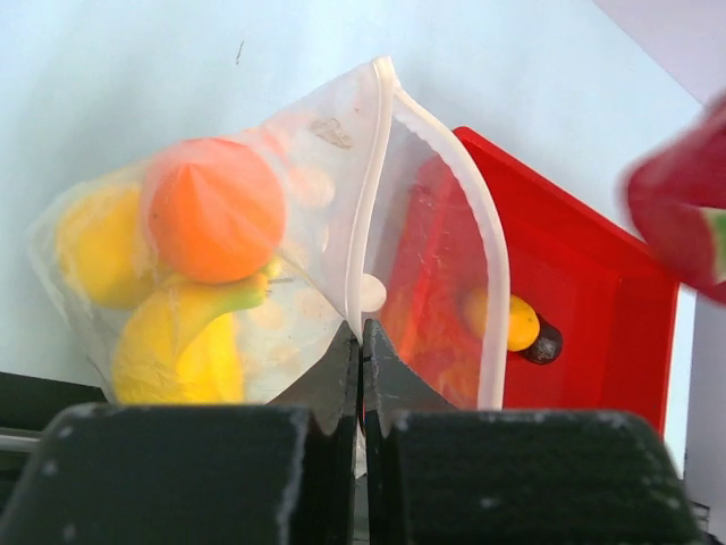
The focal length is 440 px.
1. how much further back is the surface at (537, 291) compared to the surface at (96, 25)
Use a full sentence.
The camera's distance to the surface at (537, 291) is greater than its distance to the surface at (96, 25) by 9.3 inches.
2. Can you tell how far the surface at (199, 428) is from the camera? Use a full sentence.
Judging by eye, the surface at (199, 428) is 1.3 inches from the camera.
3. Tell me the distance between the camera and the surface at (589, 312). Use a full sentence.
Measured from the camera, the surface at (589, 312) is 24.7 inches away.
